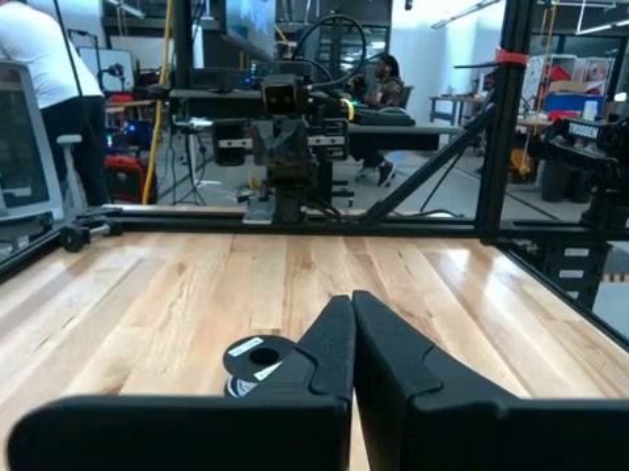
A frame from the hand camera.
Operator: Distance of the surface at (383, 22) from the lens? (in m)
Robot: 4.49
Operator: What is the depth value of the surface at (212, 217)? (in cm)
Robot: 82
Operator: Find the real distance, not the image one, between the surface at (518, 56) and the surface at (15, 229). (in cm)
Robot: 228
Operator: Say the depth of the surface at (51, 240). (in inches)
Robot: 26
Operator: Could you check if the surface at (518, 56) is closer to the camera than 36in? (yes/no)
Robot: yes
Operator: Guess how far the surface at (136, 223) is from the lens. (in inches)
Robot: 30
